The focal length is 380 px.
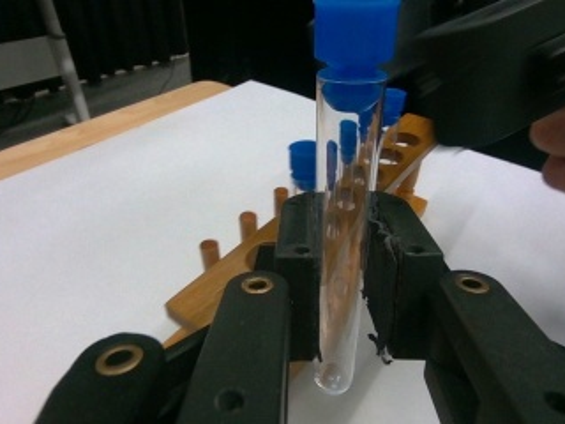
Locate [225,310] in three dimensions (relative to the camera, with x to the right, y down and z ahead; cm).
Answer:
(-1.0, 1.7, 6.6)

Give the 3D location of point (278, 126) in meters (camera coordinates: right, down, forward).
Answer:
(-0.004, -0.104, 0.470)

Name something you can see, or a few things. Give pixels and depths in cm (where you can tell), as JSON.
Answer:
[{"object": "blue cap", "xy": [355, 36], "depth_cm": 5.9}, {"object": "clear glass test tube", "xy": [341, 219]}]

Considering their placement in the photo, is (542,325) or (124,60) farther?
(124,60)

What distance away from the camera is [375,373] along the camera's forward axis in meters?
0.221

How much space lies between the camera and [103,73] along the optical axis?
7.192 ft

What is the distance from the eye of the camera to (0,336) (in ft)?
0.788

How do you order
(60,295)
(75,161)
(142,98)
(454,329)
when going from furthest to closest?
(142,98), (75,161), (60,295), (454,329)

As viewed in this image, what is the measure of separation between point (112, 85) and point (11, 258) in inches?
84.85

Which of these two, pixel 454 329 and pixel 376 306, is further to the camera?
pixel 376 306

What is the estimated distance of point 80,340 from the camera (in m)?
0.238

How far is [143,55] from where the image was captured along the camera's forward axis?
2.335 meters

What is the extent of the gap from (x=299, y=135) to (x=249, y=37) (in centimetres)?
100.5

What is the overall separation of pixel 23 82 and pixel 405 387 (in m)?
1.811

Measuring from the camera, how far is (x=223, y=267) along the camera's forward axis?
0.170m

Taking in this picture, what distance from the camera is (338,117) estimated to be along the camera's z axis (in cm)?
6.7

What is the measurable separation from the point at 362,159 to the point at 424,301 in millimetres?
31

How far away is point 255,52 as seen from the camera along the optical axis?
1334 mm
